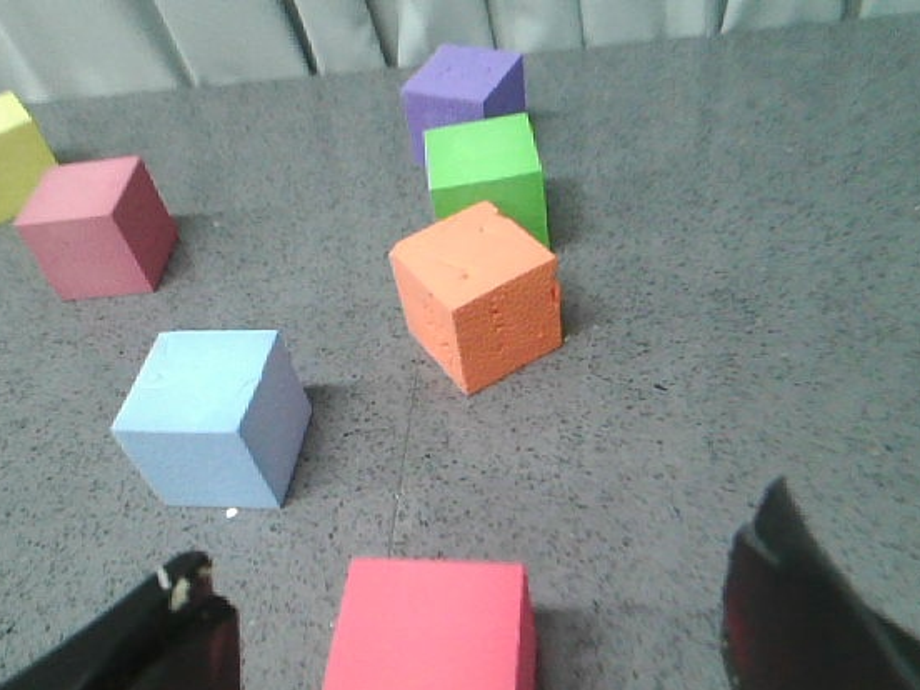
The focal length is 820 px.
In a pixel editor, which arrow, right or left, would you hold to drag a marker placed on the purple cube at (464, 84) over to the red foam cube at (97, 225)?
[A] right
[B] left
B
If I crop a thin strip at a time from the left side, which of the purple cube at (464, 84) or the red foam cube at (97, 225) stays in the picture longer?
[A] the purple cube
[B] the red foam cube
A
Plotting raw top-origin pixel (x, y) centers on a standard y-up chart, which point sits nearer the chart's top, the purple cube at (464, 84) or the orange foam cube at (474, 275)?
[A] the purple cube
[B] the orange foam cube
B
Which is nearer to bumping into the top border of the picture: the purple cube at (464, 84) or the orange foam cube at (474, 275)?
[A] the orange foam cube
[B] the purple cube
B
